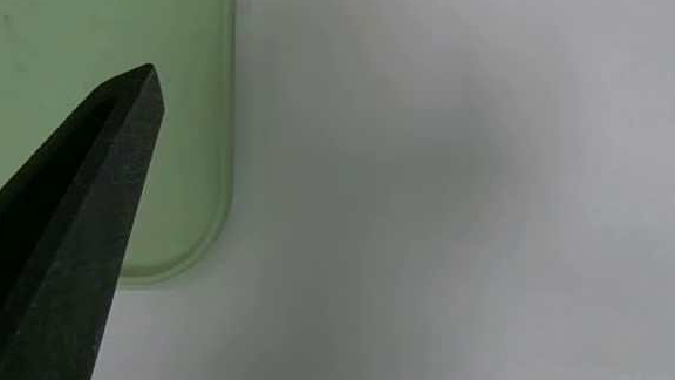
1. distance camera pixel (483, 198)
About 289 millimetres.
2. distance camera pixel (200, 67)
About 319 millimetres.
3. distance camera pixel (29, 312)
About 78 millimetres.
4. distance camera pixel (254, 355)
About 303 millimetres.
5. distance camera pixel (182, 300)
About 312 millimetres.
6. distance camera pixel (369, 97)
About 302 millimetres.
